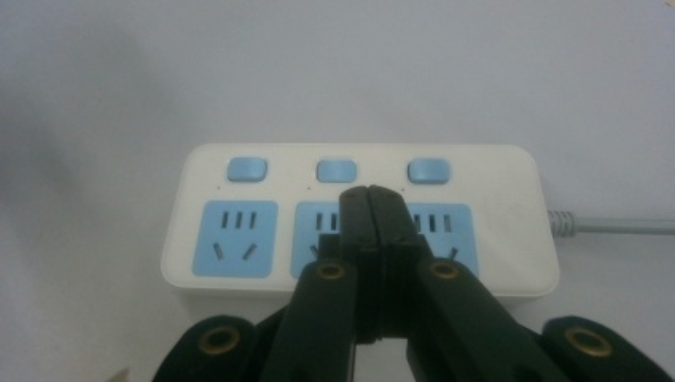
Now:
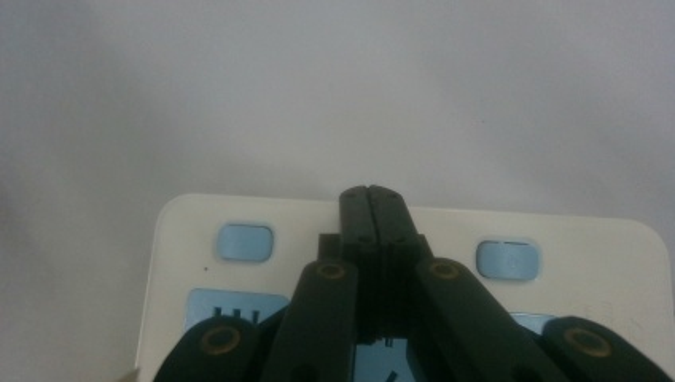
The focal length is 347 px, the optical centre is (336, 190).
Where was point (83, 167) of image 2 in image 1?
[126, 150]
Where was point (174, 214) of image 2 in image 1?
[198, 155]
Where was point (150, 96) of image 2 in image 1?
[180, 102]
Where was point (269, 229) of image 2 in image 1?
[265, 159]
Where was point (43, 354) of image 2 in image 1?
[78, 285]
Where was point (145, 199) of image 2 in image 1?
[171, 169]
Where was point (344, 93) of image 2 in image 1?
[319, 95]
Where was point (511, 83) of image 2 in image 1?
[435, 85]
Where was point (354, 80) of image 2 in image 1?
[326, 87]
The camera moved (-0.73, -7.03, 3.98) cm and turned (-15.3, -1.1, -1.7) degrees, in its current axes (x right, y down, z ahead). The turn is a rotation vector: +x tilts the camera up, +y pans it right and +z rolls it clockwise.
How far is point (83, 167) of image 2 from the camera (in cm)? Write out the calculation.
Same point in image 1: (126, 150)
Lens distortion: small
With the camera's turn undone = (126, 150) rotated by (15.3, 1.1, 1.7) degrees = (123, 45)
Disparity in y = 45 - 167 = -122 px
Pixels from centre = 45 - 190 = -145 px
Depth = (focal length × move down - pixels from centre × move ahead) / disparity = (347 × (-7.03) - (-145) × 3.98) / (-122) = (-2439.41 - (-577.1)) / (-122) = -1862.31 / (-122) = 15.3 cm
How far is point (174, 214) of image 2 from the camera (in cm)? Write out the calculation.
Same point in image 1: (198, 155)
Lens distortion: small
With the camera's turn undone = (198, 155) rotated by (15.3, 1.1, 1.7) degrees = (199, 53)
Disparity in y = 53 - 214 = -161 px
Pixels from centre = 53 - 190 = -137 px
Depth = (focal length × move down - pixels from centre × move ahead) / disparity = (347 × (-7.03) - (-137) × 3.98) / (-161) = (-2439.41 - (-545.26)) / (-161) = -1894.15 / (-161) = 11.8 cm
